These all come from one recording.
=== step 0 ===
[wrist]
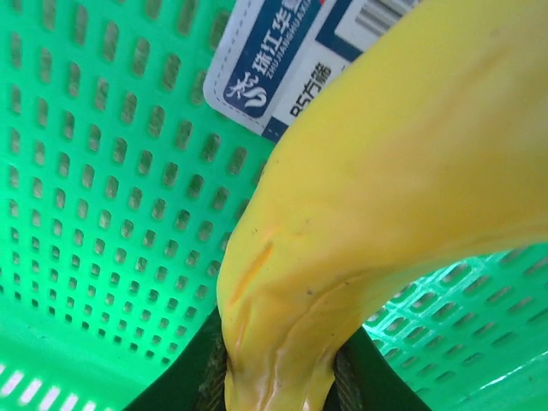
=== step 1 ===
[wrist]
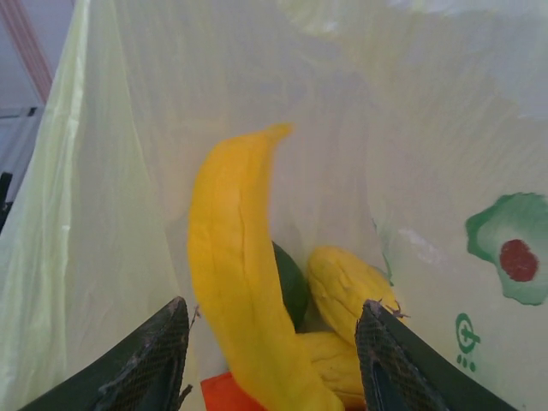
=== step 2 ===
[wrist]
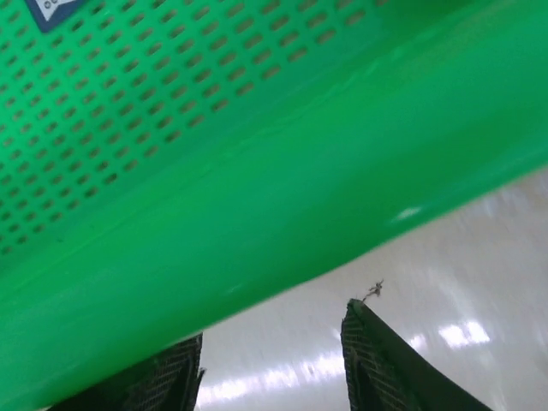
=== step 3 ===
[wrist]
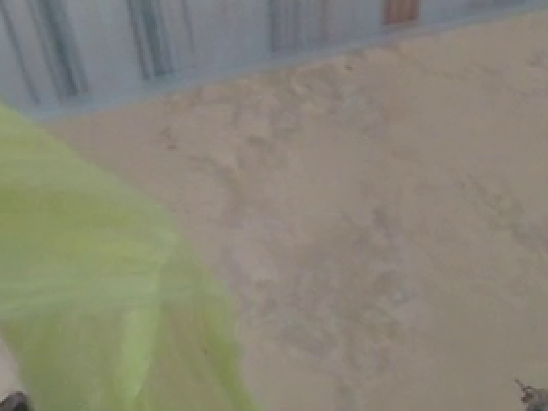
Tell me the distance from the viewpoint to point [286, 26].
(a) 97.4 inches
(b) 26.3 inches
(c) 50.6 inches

b

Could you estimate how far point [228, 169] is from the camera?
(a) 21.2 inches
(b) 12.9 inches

a

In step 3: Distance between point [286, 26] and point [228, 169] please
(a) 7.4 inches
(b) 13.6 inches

a

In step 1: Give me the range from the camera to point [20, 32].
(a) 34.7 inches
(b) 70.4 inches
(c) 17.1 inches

c

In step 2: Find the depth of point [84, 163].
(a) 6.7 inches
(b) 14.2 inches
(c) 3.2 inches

a

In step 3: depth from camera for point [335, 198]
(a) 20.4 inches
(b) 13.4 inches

a

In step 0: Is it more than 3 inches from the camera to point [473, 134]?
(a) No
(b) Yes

a

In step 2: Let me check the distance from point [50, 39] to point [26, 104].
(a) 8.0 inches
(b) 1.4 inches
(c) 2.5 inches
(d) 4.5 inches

b

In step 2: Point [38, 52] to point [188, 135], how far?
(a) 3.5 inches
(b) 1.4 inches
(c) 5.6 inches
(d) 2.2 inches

a

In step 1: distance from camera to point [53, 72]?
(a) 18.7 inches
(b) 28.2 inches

a

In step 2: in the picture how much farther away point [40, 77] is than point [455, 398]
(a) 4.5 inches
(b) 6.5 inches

a

